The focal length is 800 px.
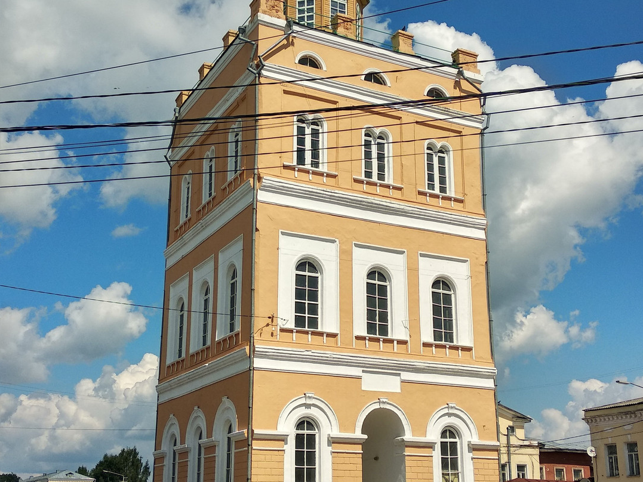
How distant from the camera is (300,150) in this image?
2519cm

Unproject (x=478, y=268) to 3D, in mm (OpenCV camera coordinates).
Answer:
(5352, 926, 27190)

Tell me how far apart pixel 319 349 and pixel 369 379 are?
1866 millimetres

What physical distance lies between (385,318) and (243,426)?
582 cm

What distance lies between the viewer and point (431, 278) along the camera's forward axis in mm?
26236

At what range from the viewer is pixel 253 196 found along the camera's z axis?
78.1 ft

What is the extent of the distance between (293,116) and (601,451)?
3293 centimetres

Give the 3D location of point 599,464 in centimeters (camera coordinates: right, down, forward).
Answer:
(1663, 1339, 4779)

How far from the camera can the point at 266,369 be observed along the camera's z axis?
22.5 m

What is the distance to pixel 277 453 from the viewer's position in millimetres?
21953

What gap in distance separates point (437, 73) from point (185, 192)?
1070 centimetres

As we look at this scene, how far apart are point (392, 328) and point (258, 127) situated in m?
7.58

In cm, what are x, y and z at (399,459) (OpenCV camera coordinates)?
(238, 663, 2425)

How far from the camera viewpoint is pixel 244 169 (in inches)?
985

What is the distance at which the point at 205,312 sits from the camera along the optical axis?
2728 centimetres

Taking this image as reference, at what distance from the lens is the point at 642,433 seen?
44.5 m

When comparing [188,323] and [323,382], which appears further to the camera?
[188,323]

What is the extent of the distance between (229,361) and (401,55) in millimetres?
12389

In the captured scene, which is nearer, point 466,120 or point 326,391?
point 326,391

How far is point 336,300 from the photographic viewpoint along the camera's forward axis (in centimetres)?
2431

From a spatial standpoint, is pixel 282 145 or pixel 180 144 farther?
pixel 180 144
